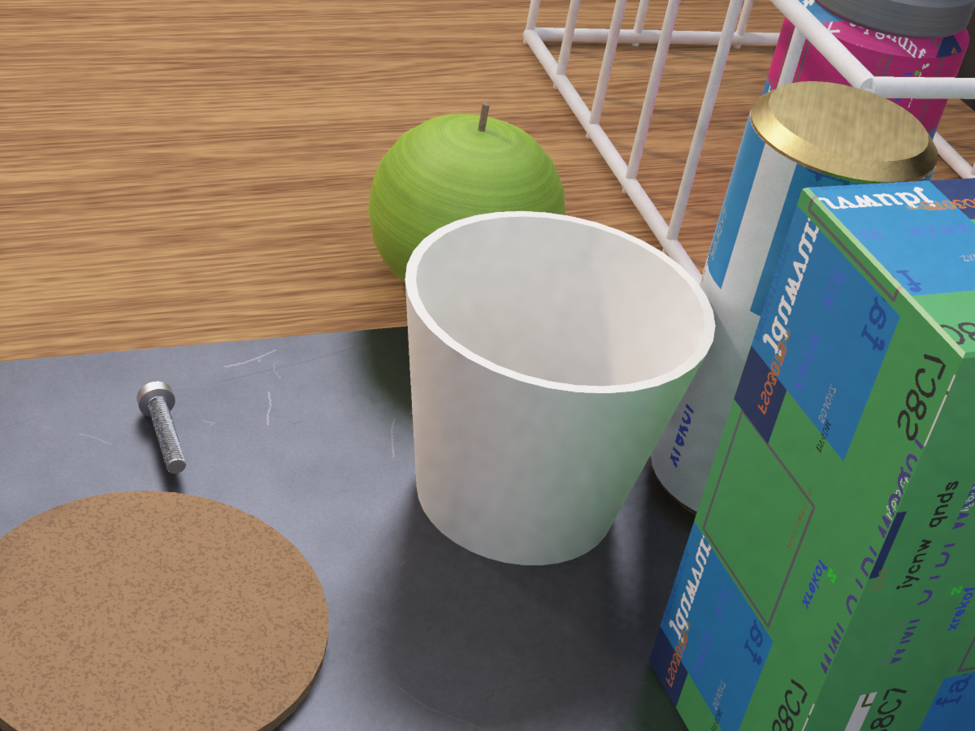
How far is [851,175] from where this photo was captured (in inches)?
16.13

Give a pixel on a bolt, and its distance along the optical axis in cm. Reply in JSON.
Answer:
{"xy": [159, 409], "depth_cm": 47.8}

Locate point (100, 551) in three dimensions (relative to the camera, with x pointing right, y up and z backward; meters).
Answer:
(-0.108, -0.052, -0.432)

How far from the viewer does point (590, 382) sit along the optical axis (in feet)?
1.614

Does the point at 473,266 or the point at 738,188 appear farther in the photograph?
the point at 473,266

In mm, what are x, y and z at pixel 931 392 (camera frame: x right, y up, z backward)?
(89, -5, -310)

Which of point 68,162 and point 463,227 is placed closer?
point 463,227

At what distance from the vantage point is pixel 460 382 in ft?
1.370

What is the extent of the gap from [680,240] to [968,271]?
304 mm

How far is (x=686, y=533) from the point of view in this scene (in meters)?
0.484

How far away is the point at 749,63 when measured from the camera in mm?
778

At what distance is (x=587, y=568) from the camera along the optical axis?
0.464m

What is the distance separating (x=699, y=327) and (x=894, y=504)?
0.129m

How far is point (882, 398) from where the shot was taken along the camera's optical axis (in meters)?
0.325

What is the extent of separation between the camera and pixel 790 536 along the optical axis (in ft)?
1.190

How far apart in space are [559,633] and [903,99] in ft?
0.805

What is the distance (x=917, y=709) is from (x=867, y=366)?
0.329ft

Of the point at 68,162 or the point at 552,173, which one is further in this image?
the point at 68,162
